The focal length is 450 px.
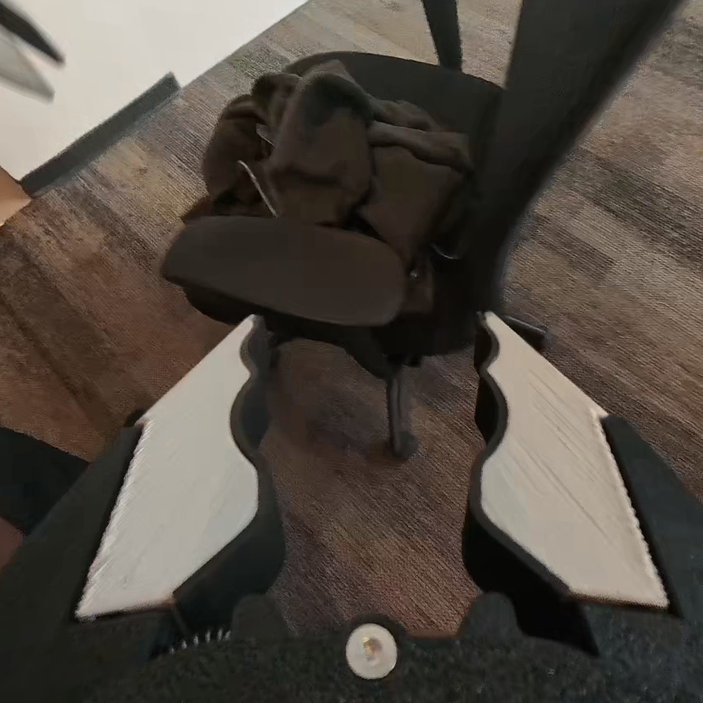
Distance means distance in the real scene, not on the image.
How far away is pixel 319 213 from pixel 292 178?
46 millimetres

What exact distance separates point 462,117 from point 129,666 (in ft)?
2.54

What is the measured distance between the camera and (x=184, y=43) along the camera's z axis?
145.6cm

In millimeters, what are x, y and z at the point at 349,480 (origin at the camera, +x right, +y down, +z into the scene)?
(2, 279, 967)

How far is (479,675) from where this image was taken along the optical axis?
0.157 feet

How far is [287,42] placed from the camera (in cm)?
156.5

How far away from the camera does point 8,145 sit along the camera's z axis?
4.297ft

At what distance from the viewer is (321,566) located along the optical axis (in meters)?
0.91

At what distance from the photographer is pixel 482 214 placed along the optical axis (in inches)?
18.16

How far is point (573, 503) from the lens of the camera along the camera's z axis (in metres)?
0.07

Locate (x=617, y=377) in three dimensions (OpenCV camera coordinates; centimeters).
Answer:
(59.0, 5.7, 95.7)

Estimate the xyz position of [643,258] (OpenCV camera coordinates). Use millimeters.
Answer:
(712, -223, 1055)

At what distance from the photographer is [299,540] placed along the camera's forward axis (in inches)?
36.86

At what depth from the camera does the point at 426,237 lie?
1.669ft

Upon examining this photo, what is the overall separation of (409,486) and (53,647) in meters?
0.93
